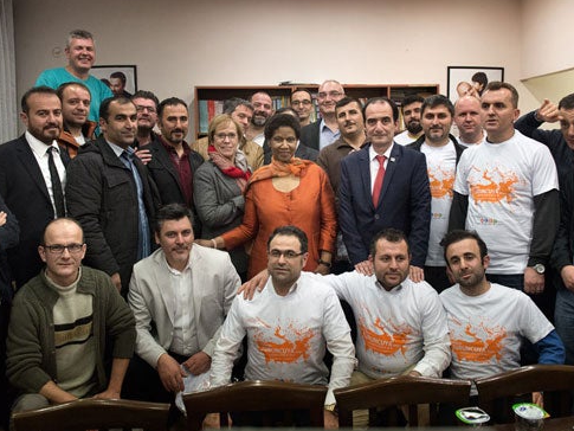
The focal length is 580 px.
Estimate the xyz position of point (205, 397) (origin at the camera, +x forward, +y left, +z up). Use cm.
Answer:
(170, 24, -54)

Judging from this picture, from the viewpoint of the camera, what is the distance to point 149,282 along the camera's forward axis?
277 cm

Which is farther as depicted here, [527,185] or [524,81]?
[524,81]

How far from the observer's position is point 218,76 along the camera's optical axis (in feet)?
19.4

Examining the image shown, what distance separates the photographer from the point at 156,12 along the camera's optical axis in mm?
5802

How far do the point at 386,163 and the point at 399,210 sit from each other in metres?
0.25

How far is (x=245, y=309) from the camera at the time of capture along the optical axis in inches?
101

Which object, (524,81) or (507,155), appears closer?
(507,155)

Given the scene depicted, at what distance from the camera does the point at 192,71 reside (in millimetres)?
5877

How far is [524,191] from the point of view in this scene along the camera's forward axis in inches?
108

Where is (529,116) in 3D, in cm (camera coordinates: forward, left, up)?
(323, -136, 55)

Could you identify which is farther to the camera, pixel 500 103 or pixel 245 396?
pixel 500 103

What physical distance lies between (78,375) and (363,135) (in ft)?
6.62

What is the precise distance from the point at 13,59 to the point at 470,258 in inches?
192

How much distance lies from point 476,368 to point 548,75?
4163mm

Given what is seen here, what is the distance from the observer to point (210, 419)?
6.39ft

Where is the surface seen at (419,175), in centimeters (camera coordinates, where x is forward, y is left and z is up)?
(292, -67, 20)

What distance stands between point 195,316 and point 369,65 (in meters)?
4.04

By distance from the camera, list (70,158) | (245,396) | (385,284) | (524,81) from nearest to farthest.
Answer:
1. (245,396)
2. (385,284)
3. (70,158)
4. (524,81)

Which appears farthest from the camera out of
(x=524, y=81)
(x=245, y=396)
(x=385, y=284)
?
(x=524, y=81)

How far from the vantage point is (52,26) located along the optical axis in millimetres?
5725

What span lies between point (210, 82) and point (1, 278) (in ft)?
12.4

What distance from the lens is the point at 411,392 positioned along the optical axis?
68.8 inches
